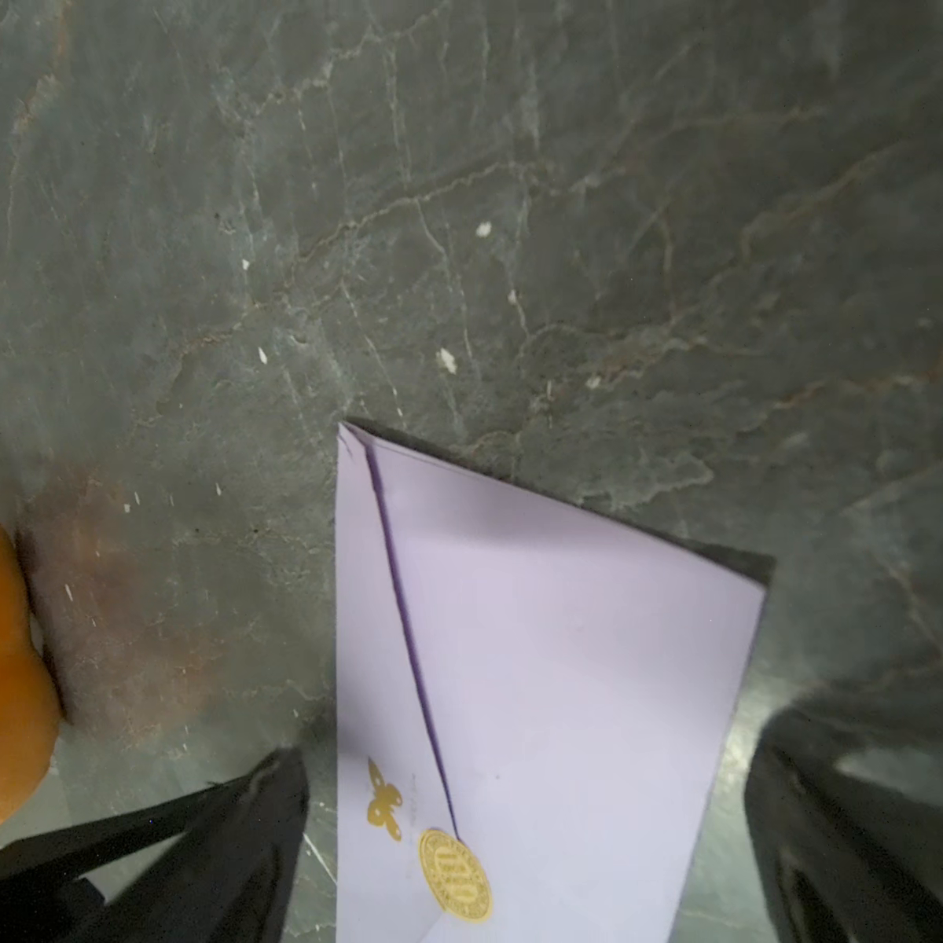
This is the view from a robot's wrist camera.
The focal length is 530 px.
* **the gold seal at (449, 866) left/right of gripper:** left
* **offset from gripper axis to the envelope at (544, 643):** right: 0.001 m / up: 0.004 m
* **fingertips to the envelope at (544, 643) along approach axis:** 0.027 m
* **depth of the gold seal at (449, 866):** 0.153 m
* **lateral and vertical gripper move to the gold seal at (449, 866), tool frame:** left: 0.025 m / down: 0.075 m
